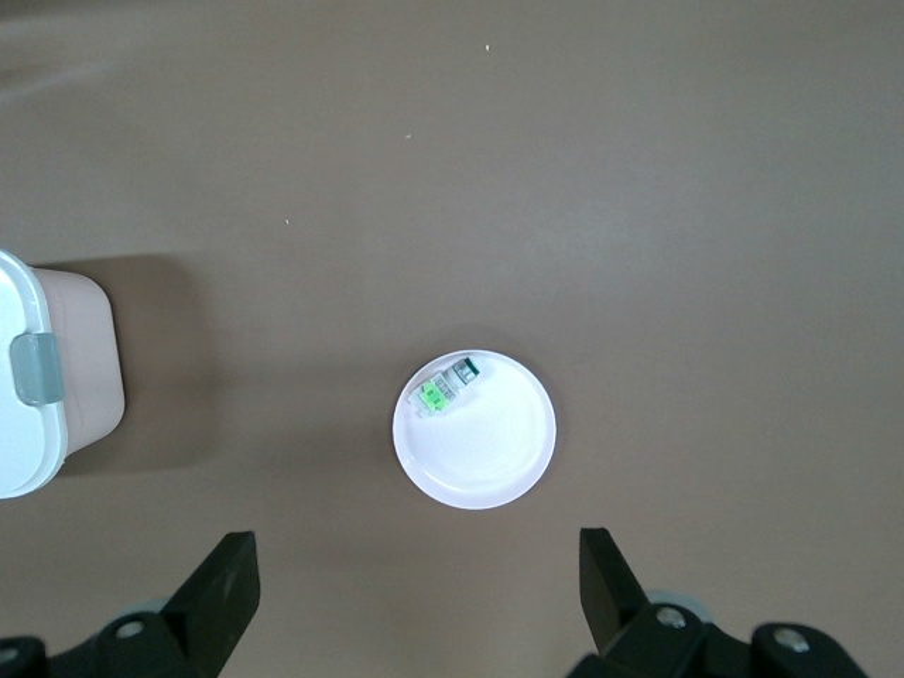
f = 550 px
To fit around the pink plate at (488, 458), the fingers should spread nineteen centimetres.
